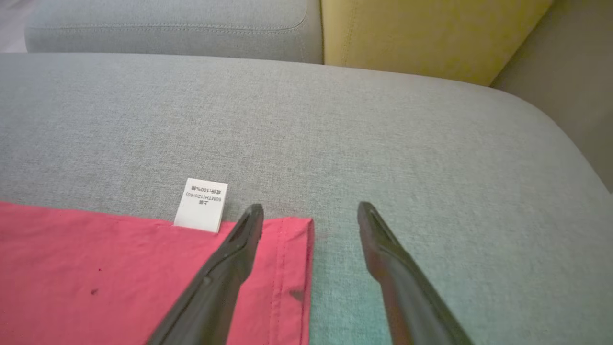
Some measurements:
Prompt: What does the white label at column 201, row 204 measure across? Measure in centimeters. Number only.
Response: 2.9

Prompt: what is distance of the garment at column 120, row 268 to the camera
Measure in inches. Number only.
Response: 5.2

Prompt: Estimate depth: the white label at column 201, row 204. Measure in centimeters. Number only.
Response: 15.2

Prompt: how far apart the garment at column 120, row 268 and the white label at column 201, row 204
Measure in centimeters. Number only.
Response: 5.6

